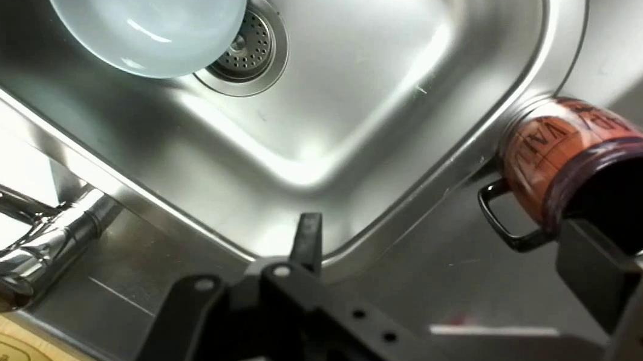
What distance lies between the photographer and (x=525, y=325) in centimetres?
46.6

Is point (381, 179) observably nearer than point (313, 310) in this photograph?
No

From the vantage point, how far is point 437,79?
1.592ft

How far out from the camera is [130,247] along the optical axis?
0.493 m

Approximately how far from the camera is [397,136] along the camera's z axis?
1.651ft

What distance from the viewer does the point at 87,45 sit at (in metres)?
0.440

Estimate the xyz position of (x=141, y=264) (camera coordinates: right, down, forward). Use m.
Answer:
(-0.198, 0.093, 0.501)

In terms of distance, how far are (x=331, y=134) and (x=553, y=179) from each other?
28.4 centimetres

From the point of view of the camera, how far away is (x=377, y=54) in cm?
49.0

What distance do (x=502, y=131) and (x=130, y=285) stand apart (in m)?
0.426

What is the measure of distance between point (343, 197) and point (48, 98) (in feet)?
0.983

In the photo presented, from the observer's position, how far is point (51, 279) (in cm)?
36.9

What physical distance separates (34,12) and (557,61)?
473mm

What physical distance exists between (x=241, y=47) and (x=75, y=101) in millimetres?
172

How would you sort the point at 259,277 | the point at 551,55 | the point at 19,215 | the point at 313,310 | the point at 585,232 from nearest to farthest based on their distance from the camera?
the point at 313,310 < the point at 259,277 < the point at 585,232 < the point at 551,55 < the point at 19,215

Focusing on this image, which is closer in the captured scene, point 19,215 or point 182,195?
point 19,215

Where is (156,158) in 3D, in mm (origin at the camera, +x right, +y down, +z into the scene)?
(-168, -22, 468)

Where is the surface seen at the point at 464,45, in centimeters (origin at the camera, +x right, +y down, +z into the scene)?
(14.9, -14.1, 45.9)

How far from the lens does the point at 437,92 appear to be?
488 mm

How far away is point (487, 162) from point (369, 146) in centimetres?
16.8

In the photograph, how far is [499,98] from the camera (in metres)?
0.365

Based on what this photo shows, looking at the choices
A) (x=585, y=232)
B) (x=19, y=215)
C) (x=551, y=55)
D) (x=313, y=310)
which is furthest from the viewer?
(x=19, y=215)

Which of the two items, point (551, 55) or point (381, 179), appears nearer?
point (551, 55)
